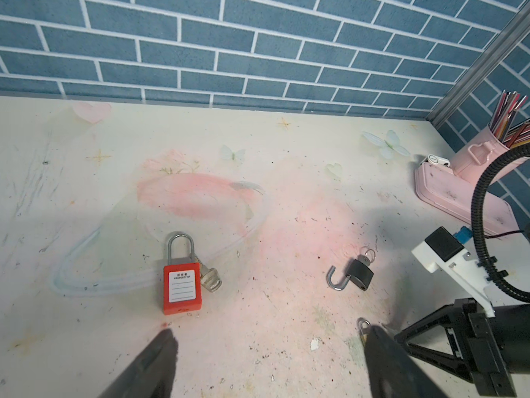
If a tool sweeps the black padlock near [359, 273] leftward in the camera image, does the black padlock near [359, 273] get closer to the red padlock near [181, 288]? Yes
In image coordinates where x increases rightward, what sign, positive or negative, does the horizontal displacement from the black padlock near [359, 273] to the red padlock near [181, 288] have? Negative
